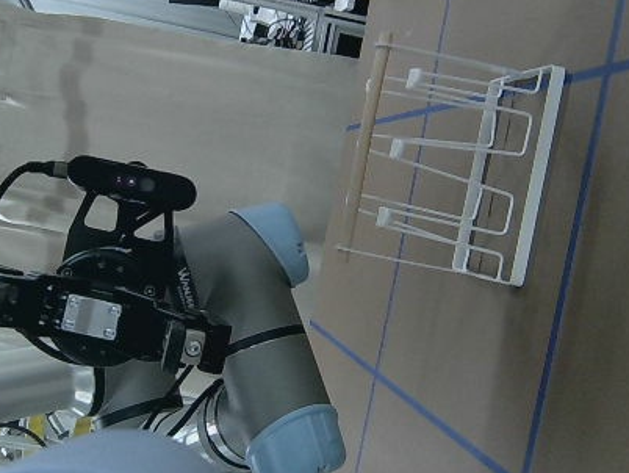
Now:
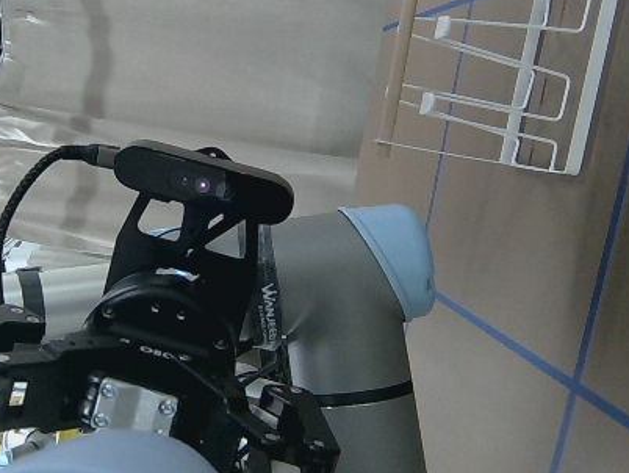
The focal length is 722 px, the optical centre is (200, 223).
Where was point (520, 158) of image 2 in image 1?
[470, 267]
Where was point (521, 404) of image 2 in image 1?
out of view
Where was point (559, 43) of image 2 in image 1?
[503, 164]
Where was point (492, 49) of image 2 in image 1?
[443, 168]
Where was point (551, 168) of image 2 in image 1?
[498, 278]
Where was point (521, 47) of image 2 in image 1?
[470, 165]
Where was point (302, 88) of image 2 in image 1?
[270, 176]
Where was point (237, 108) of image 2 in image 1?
[207, 194]
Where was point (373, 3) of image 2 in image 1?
[338, 99]
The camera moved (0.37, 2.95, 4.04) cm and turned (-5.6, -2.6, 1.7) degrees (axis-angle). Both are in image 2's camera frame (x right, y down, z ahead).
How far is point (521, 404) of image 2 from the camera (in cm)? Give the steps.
In image 1: out of view, so can't triangulate
Estimated depth: about 73.2 cm
